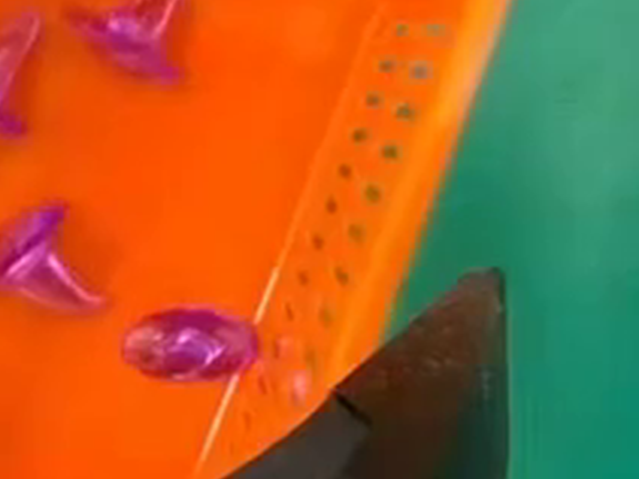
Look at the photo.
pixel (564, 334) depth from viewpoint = 21 centimeters
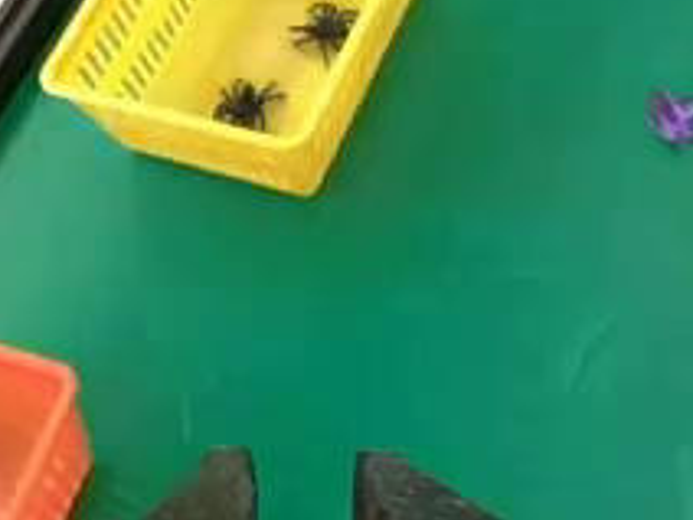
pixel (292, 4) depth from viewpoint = 46 centimeters
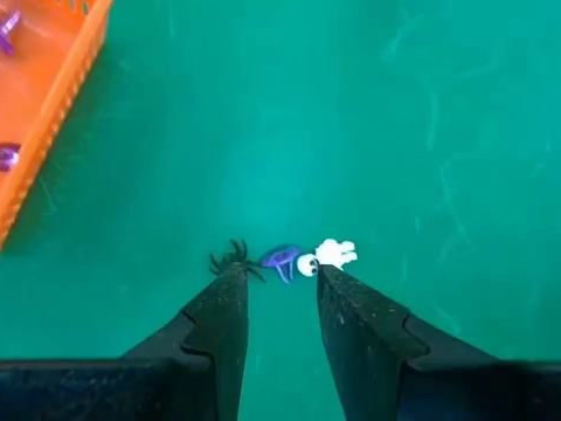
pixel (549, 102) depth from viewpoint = 28 centimeters
